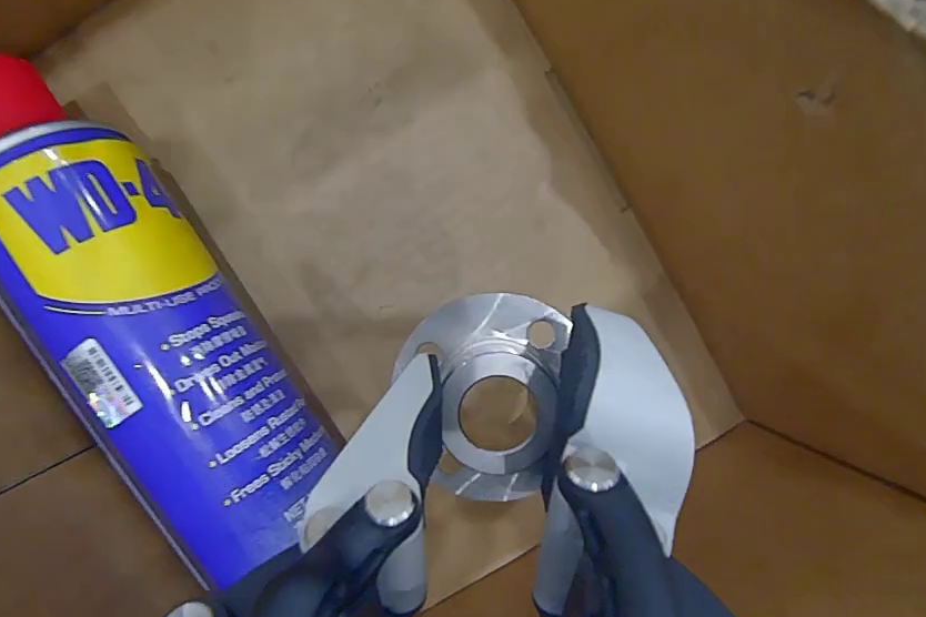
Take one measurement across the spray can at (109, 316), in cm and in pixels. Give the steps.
Real size: about 6.1 cm
Endpoints: (42, 362), (207, 249)
Apparent size = sqrt((207 - 42)^2 + (362 - 249)^2) = 200 px
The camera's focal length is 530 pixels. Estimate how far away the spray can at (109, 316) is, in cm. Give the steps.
Distance from the camera = focal length * real size / apparent size = 530 * 6.1 / 200 = 16.2 cm
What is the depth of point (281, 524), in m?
0.169
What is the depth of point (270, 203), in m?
0.212
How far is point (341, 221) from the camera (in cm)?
21.6
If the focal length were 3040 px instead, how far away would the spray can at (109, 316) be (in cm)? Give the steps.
Distance from the camera = focal length * real size / apparent size = 3040 * 6.1 / 200 = 92.7 cm
